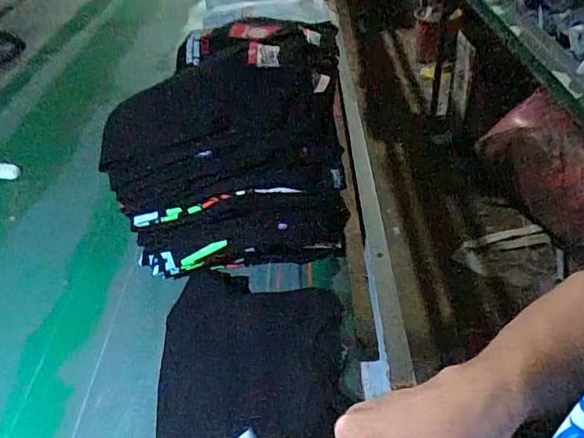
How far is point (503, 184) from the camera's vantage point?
2009 mm

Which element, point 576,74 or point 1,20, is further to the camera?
point 1,20

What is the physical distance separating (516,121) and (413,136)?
2.257 feet

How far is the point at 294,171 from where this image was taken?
1.957ft

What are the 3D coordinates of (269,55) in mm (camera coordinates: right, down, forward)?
(-28, -205, 613)

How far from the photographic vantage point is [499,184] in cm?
201.3

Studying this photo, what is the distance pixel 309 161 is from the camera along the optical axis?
592mm

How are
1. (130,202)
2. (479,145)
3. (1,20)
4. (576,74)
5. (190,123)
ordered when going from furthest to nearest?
(479,145), (1,20), (576,74), (130,202), (190,123)

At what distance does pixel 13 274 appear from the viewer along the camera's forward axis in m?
0.746

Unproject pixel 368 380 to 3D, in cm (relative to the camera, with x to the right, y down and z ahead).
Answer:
(9.6, 20.4, 61.4)

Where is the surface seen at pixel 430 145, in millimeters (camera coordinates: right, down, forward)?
(648, -341, 2277)

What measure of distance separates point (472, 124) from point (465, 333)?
36.35 inches

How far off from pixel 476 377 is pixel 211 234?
0.428 m

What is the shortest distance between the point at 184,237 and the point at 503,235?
162.8 cm

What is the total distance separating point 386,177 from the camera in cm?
211.4

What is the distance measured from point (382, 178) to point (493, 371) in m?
1.812

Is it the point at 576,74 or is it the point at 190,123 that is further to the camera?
the point at 576,74

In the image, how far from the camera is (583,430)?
278mm

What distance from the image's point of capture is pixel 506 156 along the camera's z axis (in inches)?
77.61

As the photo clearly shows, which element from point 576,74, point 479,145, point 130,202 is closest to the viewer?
point 130,202

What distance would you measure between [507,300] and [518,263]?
0.146 m

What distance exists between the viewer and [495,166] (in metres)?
2.009

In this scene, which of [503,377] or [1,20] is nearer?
[503,377]
